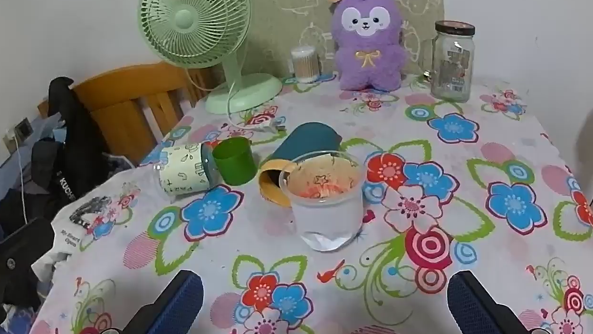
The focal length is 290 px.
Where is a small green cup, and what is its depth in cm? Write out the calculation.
Location: (234, 159)
Edge pixels: (216, 167), (252, 155)
Size in pixels = √((252 − 216)² + (167 − 155)²) = 38 px
True size ≈ 4.9 cm
Distance = focal length × true size / size in pixels = 290 × 4.9 / 38 = 37.4 cm
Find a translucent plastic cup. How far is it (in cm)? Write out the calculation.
Location: (321, 184)
Edge pixels: (312, 152), (347, 242)
Size in pixels = √((347 − 312)² + (242 − 152)²) = 97 px
True size ≈ 9.2 cm
Distance = focal length × true size / size in pixels = 290 × 9.2 / 97 = 27.5 cm
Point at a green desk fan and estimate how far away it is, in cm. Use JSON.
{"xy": [194, 13], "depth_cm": 37.4}
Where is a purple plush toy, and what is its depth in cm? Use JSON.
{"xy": [366, 28], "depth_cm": 47.4}
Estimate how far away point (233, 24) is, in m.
0.412
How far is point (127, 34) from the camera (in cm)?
59.9
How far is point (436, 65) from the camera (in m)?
0.458
